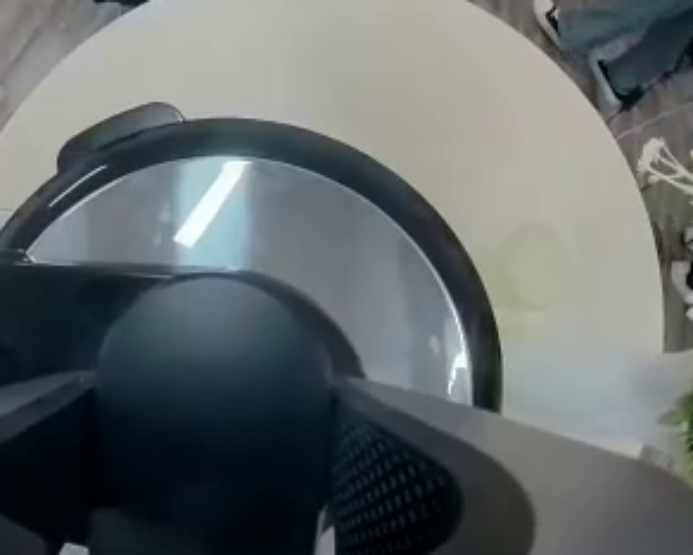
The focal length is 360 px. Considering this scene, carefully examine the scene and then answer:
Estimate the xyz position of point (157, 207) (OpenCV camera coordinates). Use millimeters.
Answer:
(-82, -30, 142)

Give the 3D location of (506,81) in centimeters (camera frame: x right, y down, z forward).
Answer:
(24.6, -26.3, 48.5)

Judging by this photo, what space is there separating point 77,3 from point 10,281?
5.798 feet

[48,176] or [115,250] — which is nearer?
[115,250]

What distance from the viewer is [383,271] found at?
166 millimetres

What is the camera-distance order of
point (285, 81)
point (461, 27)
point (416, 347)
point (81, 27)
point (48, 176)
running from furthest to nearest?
1. point (81, 27)
2. point (461, 27)
3. point (285, 81)
4. point (48, 176)
5. point (416, 347)

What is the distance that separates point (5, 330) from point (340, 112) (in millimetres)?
407

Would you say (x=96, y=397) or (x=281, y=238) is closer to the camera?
(x=96, y=397)

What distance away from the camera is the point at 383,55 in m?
0.436

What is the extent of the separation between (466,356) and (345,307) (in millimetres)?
63

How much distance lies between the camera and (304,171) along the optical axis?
151 millimetres

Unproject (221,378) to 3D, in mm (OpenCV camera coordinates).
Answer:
(-32, 29, 95)

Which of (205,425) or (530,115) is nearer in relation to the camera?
(205,425)

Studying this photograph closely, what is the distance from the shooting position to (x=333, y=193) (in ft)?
0.510

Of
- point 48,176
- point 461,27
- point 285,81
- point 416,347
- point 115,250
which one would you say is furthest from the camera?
point 461,27

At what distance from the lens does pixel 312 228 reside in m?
0.157

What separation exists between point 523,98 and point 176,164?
0.523 metres

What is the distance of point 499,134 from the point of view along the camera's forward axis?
0.469 metres

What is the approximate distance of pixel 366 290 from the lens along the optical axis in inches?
6.46

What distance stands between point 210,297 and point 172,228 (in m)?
0.068

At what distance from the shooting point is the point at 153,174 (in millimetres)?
138

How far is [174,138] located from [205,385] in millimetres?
109

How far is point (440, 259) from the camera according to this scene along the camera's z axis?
0.558ft
